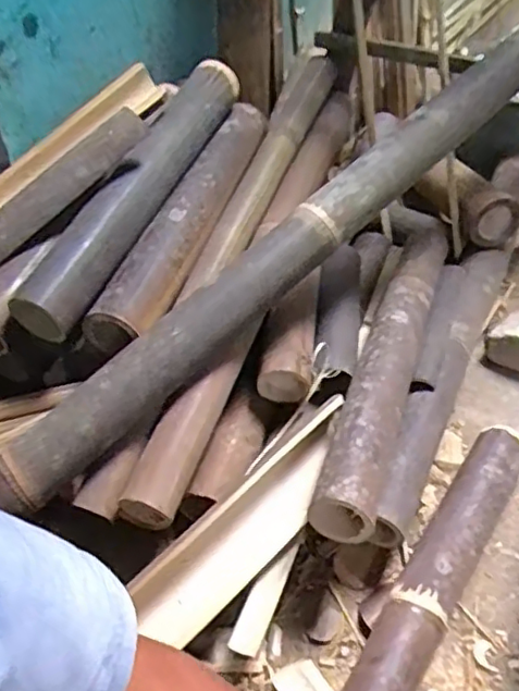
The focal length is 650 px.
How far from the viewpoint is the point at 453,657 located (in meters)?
0.70

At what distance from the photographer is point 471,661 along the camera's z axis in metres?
0.70

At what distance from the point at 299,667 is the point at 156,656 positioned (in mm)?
365

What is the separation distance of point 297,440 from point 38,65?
0.62 meters

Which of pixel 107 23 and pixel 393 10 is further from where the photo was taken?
pixel 393 10

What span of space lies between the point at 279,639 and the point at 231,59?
0.95 meters

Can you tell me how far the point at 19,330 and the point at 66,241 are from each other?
0.13 meters

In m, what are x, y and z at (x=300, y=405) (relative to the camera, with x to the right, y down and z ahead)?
(0.052, 0.076, 0.822)

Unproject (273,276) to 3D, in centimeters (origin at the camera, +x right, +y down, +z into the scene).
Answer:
(1.6, -7.9, 75.4)

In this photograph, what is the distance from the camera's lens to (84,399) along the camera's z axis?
66.3 cm

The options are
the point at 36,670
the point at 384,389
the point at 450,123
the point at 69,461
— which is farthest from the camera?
the point at 450,123

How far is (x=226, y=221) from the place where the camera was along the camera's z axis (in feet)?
2.93

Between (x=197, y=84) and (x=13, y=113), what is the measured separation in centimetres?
25.6

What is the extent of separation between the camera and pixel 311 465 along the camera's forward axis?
2.566 ft

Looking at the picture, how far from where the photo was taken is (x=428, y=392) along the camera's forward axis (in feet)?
2.72

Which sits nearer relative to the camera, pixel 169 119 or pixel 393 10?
pixel 169 119

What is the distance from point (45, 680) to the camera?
0.804 feet

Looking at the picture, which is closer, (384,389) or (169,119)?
(384,389)

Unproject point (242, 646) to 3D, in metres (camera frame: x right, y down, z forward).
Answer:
(-0.017, 0.303, 0.640)

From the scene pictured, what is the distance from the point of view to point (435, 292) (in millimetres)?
937

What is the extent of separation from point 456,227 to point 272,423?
48.4 cm

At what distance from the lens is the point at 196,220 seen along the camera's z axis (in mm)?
870

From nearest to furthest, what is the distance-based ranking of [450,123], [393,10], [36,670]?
[36,670], [450,123], [393,10]
